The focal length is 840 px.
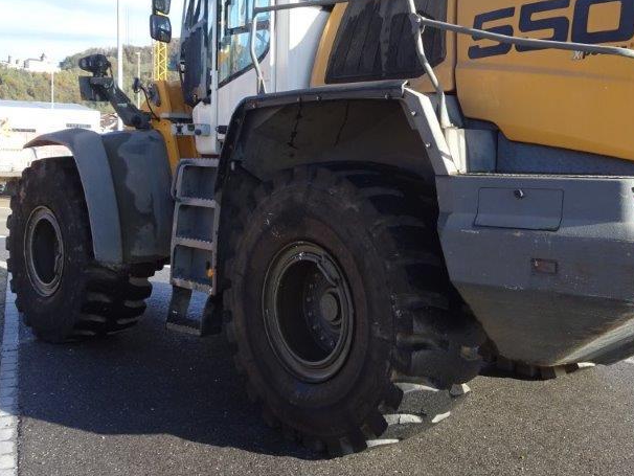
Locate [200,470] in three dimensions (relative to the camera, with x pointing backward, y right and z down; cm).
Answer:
(-386, -51, 102)

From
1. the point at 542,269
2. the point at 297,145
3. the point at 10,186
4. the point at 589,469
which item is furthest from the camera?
the point at 10,186

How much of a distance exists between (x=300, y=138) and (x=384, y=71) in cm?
58

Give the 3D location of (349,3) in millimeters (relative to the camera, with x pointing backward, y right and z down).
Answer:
(-4426, 174, -1247)

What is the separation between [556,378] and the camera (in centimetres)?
503

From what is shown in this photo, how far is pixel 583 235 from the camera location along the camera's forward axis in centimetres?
298

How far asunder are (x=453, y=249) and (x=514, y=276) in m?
0.29

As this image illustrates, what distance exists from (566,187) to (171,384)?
2941 mm

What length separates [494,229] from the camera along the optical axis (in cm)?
321

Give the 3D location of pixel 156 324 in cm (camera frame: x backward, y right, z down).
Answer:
(-683, -125, 68)

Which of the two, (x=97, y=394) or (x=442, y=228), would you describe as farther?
(x=97, y=394)

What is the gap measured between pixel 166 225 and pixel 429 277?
253cm

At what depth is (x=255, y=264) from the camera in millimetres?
4225

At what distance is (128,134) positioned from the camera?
228 inches

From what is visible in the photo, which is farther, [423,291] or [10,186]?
[10,186]

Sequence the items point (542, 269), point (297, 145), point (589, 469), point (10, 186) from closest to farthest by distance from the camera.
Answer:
point (542, 269) → point (589, 469) → point (297, 145) → point (10, 186)

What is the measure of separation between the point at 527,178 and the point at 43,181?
159 inches

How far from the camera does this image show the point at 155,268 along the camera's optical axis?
595 centimetres

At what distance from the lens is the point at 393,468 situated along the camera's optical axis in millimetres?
3807

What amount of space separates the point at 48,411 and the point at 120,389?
1.57 feet

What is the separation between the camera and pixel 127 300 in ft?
19.6

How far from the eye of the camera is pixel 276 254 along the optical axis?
4.15m
